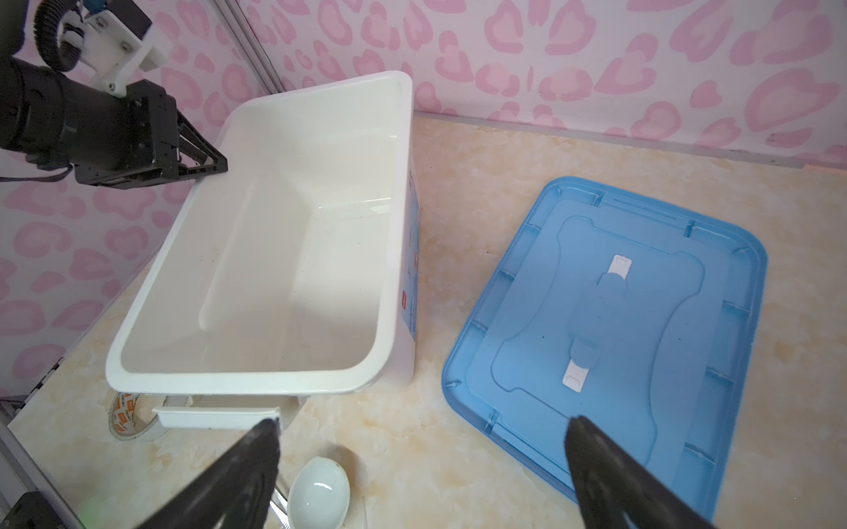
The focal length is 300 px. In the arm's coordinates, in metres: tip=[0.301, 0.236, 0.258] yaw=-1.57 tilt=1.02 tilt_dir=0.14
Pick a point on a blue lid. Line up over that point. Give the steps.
Blue lid: at (527, 321)
Where the gripper would land: (468, 448)
Error right in the image: about 0.079 m
Error up in the image: about 0.120 m
Image right, in the arm's axes = (cos(yaw), sin(yaw)) = (cos(-1.57), sin(-1.57)) = (0.001, -1.000)
Image up, in the arm's axes = (-sin(yaw), cos(yaw)) = (1.000, 0.001)
Move = error right * image right + error up * image up = 0.079 * (0.001, -1.000) + 0.120 * (1.000, 0.001) = (0.120, -0.079) m
New position = tip + move = (0.301, 0.236) + (0.120, -0.079) = (0.421, 0.157) m
Length of the move = sqrt(0.120^2 + (-0.079)^2) = 0.144 m
Lined up before the move (within 0.02 m)? 0.144 >= 0.02, so no
